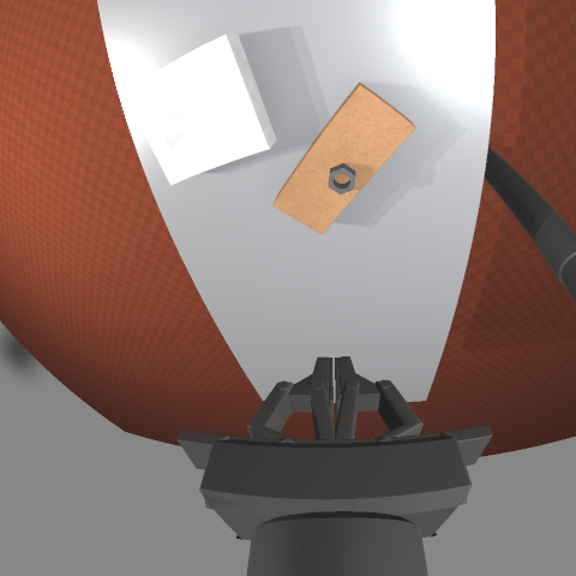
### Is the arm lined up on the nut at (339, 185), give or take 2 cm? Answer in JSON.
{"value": false}

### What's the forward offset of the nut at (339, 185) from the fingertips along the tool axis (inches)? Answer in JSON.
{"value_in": 10.6}

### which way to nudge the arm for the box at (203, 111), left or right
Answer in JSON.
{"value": "left"}

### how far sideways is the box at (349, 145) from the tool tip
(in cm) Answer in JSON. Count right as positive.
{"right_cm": 2.2}

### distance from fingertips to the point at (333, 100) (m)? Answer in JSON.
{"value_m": 0.327}

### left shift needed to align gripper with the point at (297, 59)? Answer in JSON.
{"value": true}

